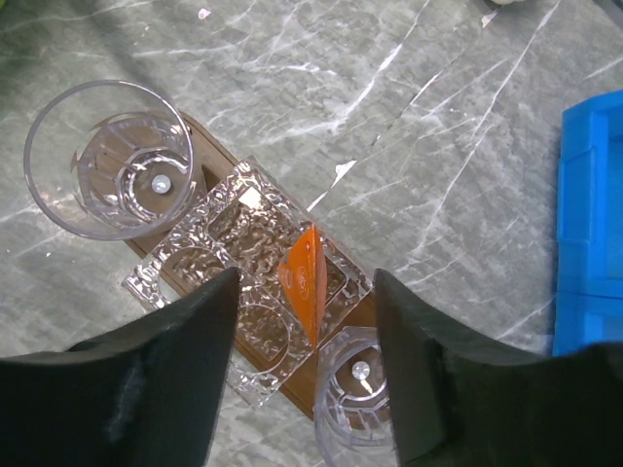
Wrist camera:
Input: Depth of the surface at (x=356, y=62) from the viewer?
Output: 13 in.
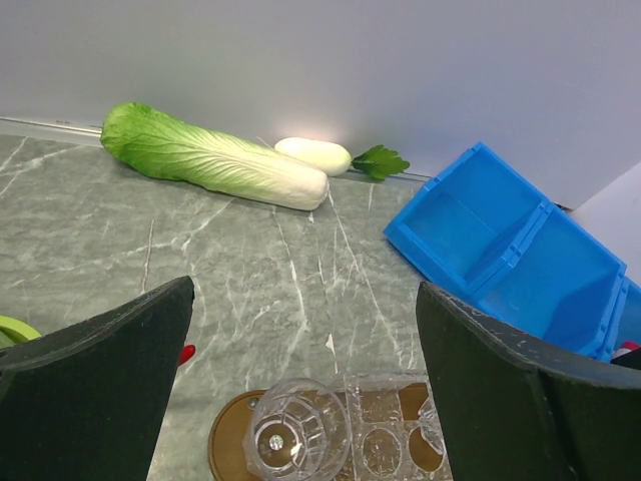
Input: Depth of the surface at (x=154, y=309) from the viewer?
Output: 5 in.
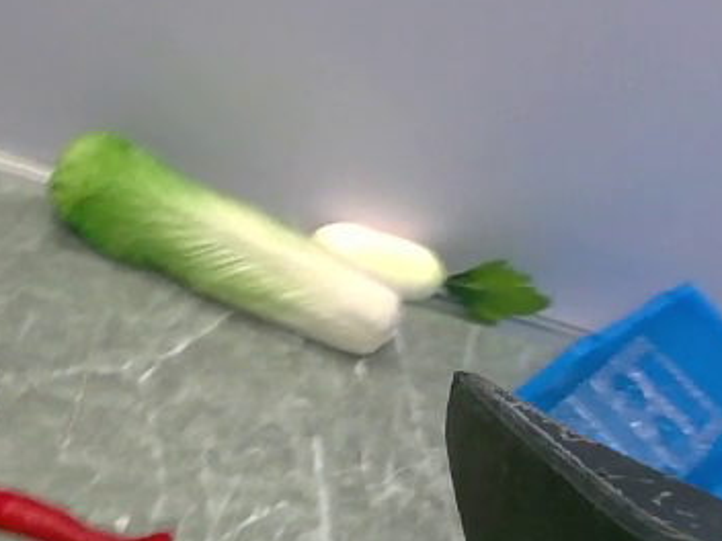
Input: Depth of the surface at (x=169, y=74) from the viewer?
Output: 24 in.
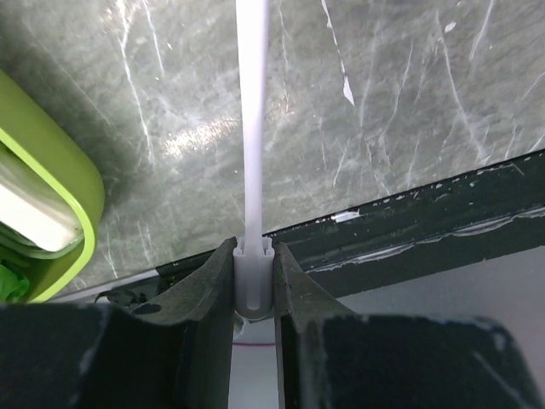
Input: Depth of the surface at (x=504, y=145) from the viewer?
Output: 12 in.
